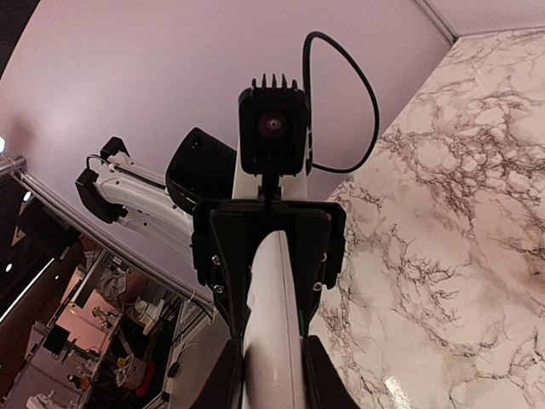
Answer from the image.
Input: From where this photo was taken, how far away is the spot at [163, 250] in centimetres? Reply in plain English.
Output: That's 75.7 cm.
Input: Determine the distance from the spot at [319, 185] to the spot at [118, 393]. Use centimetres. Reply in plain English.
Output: Roughly 322.9 cm.
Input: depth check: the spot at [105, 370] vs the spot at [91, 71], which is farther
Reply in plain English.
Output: The spot at [105, 370] is the farther one.
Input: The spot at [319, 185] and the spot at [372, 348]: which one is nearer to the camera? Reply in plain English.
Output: It looks like the spot at [372, 348] is nearer.
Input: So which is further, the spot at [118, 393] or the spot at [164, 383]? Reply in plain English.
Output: The farther one is the spot at [118, 393].
